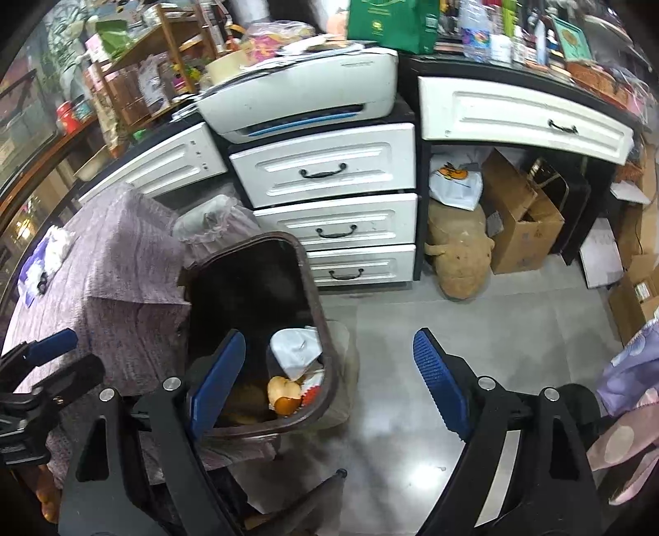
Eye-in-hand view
Prompt: Given 120 cm, is the point at x=278, y=147 nearer the camera than that? Yes or no?
Response: Yes

Prompt: Is the point at x=326, y=268 nearer than 210 cm to the camera or not? Yes or no?
Response: Yes

Prompt: Find the depth of the point at x=304, y=59. Tell me briefly.
Response: Somewhere near 34.7 cm.

Prompt: Looking at this photo, what's the depth of the point at x=431, y=323? Tell me briefly.
Response: Close to 80.6 cm.

Prompt: depth of the point at x=510, y=247
Answer in a sentence.
Response: The depth is 72.2 cm.

Prompt: depth of the point at x=282, y=450
Answer in a sentence.
Response: It's about 63.2 cm away.

Prompt: Please give distance of the point at x=278, y=147 from the point at x=470, y=146. Tell me briefly.
Response: Around 70.9 cm, point to point.

Prompt: Could you estimate how far the point at x=470, y=146 is from the camera? Answer in a sentence.
Response: The camera is 76.7 cm from the point at x=470, y=146.

